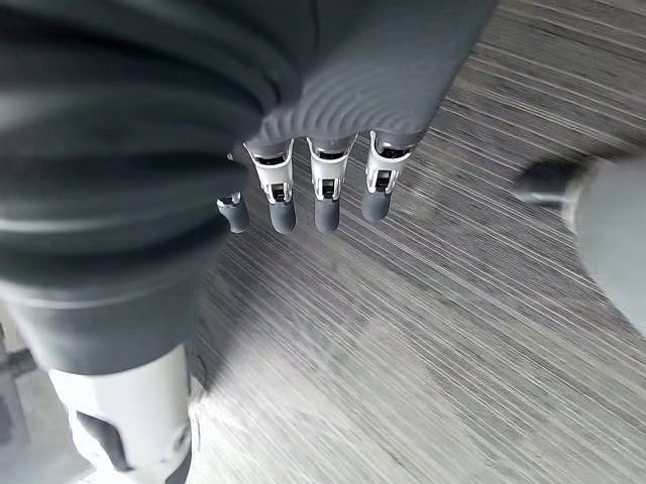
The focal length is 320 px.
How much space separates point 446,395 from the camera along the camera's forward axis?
0.725m

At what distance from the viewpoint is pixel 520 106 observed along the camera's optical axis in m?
0.526

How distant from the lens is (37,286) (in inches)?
2.05

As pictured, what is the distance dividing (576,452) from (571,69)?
666 mm

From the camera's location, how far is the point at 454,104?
58.1 centimetres

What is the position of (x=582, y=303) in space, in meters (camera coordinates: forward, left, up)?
(0.539, -0.463, -0.074)

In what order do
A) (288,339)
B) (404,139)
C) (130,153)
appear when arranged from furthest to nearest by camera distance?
(288,339) → (404,139) → (130,153)

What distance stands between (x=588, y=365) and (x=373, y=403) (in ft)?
1.583

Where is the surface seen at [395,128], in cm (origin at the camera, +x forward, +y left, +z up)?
(10.8, -2.9, 4.4)

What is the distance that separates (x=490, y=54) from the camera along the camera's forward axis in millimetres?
532

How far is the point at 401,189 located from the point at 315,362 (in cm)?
57.3

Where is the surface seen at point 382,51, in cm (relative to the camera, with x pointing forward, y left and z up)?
(8.0, -1.8, 5.2)

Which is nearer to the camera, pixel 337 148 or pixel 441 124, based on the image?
pixel 337 148

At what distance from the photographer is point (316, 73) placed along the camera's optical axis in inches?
3.13

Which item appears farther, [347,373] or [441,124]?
[347,373]

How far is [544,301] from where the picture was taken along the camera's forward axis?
57.3 centimetres

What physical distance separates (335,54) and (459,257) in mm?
642

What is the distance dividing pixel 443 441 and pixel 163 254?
2.921 feet

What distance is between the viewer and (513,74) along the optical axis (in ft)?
1.704

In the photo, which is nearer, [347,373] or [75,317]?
[75,317]

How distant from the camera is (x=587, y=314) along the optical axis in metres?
0.538

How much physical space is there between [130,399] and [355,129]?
96 millimetres

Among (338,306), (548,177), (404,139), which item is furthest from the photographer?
(338,306)
